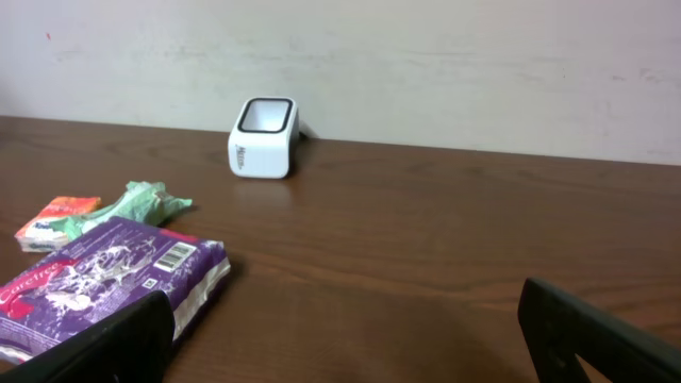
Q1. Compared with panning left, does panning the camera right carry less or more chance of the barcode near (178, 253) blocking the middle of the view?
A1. less

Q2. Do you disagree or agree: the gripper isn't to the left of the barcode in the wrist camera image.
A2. agree

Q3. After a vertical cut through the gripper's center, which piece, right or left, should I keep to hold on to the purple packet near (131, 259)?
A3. left

